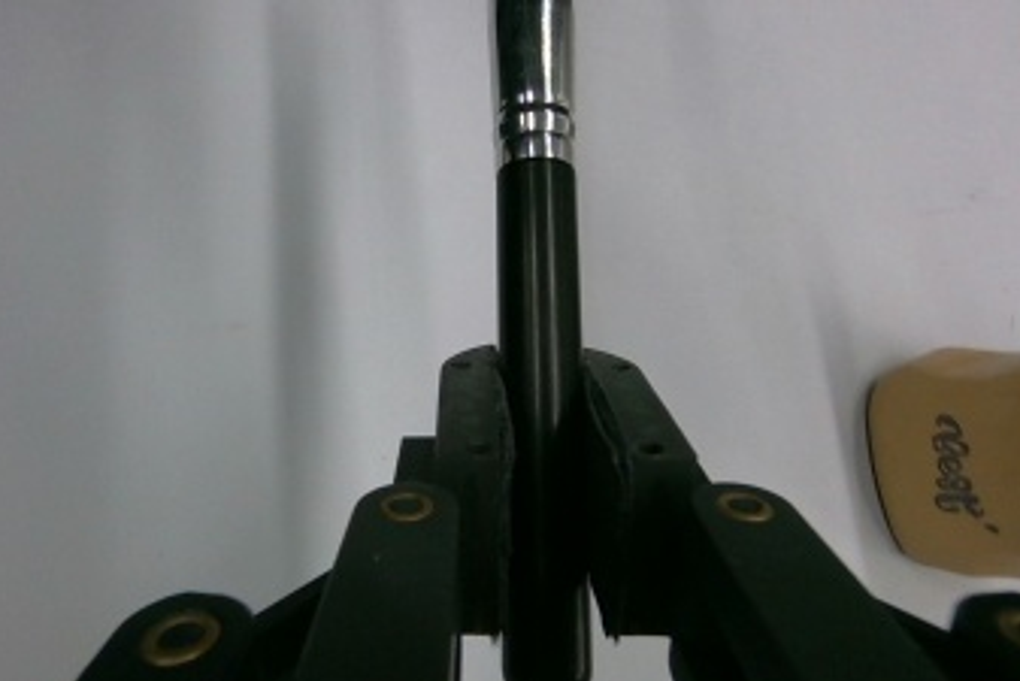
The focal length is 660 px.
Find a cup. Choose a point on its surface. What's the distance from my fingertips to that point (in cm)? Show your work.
Where the fingertips would meet: pixel (529, 401), depth ~ 11.2 cm
Cup: pixel (994, 479), depth ~ 20.7 cm
Ahead = object depth - fingertip depth = 20.7 - 11.2 = 9.5 cm
Right of the fingertips ~ 15.5 cm
Down from the fingertips ~ 3.1 cm
Total distance = sqrt(ahead**2 + right**2 + down**2) = sqrt(9.5**2 + 15.5**2 + 3.1**2) = 18.4 cm
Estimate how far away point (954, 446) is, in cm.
21.8
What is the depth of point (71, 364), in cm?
15.8
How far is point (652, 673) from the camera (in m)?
0.20
